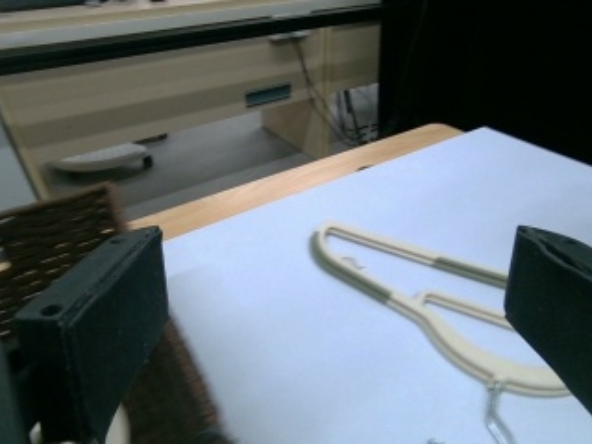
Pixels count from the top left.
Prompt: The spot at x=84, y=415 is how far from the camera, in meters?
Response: Estimated at 0.063 meters.

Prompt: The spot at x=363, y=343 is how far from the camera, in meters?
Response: Estimated at 0.343 meters.

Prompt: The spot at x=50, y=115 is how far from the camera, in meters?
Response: Estimated at 1.260 meters.

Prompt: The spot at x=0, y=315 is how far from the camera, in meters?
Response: Estimated at 0.335 meters.

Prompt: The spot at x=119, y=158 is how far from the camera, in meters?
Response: Estimated at 1.807 meters.

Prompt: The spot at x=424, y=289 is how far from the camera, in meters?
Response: Estimated at 0.394 meters.

